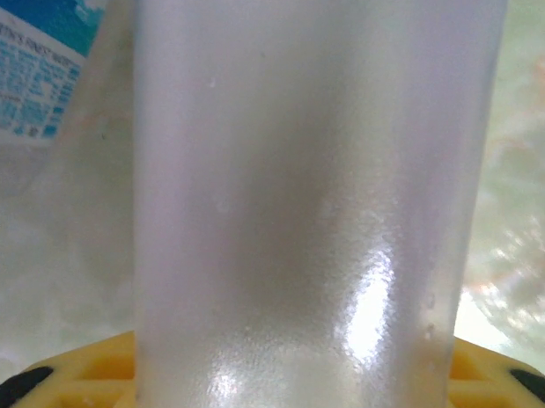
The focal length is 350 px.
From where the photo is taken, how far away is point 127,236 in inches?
4.39

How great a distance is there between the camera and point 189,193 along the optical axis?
0.05 m

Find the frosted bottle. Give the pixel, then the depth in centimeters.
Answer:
(307, 212), 5.2 centimeters

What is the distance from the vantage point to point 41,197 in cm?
11.2

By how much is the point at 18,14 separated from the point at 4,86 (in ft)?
0.05

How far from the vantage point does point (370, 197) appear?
5.2 centimetres

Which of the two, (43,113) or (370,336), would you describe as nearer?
(370,336)

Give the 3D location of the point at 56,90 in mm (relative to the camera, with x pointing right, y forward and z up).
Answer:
(-57, 90, 30)

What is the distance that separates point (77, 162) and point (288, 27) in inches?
3.53

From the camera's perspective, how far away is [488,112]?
3.89 inches

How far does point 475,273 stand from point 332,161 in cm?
8.1

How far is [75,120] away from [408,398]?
11.6 centimetres

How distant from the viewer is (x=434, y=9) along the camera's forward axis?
51mm

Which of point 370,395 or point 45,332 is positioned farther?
point 45,332

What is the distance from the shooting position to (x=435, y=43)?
0.170 ft

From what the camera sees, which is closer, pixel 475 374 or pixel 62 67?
pixel 475 374

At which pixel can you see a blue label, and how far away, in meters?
(34, 71), 0.080 meters

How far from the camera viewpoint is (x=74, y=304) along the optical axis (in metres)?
0.12

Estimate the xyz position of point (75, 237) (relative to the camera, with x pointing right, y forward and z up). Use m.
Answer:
(-0.065, 0.112, -0.011)
